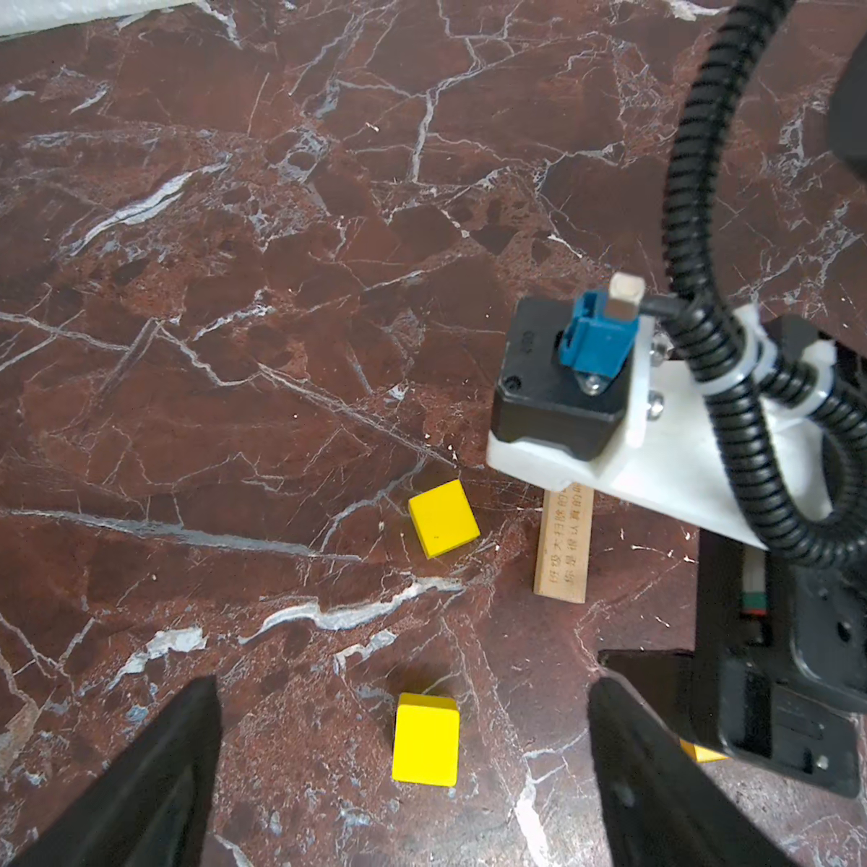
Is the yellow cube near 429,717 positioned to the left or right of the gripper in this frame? Right
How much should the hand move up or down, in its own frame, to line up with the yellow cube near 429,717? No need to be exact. Down: 5 in
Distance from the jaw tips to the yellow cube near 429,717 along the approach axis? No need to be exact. 4 in
